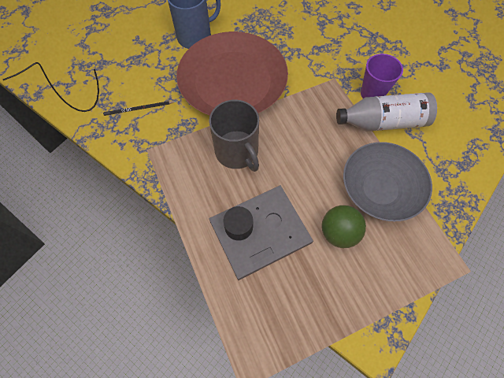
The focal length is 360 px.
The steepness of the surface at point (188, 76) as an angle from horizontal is 34 degrees.
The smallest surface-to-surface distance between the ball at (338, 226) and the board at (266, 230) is 20 mm.
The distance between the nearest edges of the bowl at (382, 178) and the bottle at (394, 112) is 35 mm.
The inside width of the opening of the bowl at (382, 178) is 148 mm.
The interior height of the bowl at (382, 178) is 36 mm.
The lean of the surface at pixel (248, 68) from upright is 90 degrees.
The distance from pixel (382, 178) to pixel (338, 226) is 168 mm.
